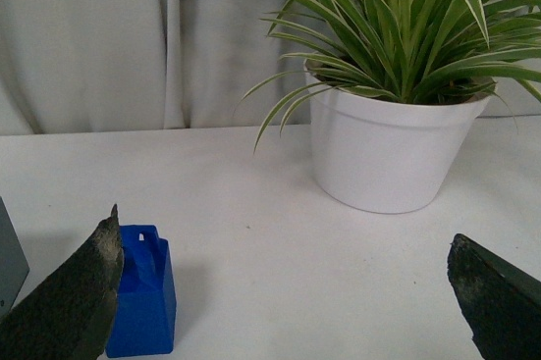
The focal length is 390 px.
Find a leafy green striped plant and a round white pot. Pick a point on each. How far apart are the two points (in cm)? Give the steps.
Leafy green striped plant: at (403, 3), depth ≈ 31.7 cm
Round white pot: at (387, 150), depth ≈ 35.8 cm
Difference across the image ≈ 12.0 cm
Depth difference = 35.8 - 31.7 = 4.1 cm
Straight-line distance = √(difference across the image² + depth difference²) = √(12.0² + 4.1²) = 12.7 cm
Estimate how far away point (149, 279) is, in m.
0.247
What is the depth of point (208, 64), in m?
0.528
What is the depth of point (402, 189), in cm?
38.8
